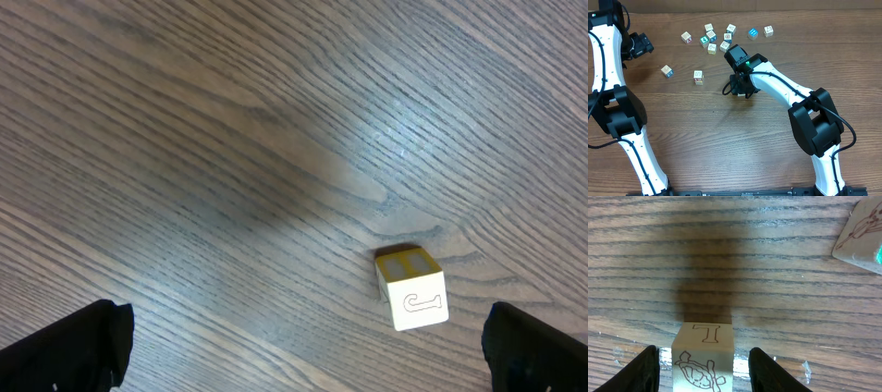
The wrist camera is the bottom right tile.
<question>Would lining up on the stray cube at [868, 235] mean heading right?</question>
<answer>Yes.</answer>
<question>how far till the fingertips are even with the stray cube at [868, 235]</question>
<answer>~0.007 m.</answer>
